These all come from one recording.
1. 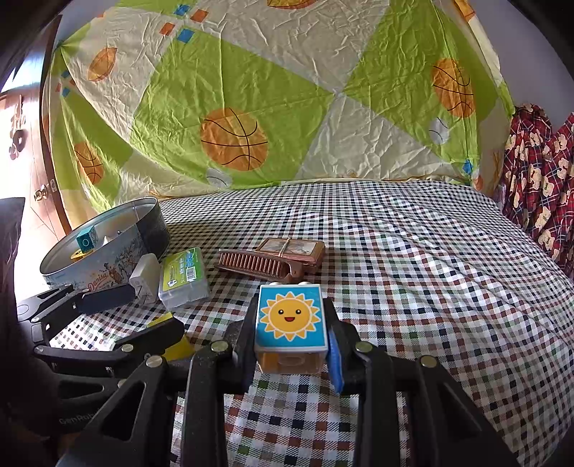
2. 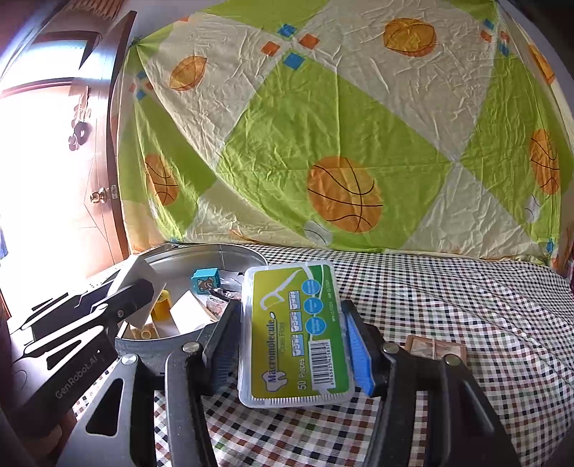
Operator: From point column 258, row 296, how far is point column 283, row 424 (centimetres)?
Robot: 12.2 centimeters
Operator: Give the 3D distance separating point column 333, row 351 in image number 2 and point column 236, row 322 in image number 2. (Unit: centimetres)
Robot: 4.8 centimeters
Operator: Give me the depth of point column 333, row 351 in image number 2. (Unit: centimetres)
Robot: 8.8 centimeters
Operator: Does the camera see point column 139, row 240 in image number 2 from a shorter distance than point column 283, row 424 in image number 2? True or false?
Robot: False
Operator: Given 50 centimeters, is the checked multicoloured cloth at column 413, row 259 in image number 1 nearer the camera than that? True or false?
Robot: True
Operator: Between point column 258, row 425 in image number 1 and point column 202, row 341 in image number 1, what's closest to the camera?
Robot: Point column 258, row 425 in image number 1
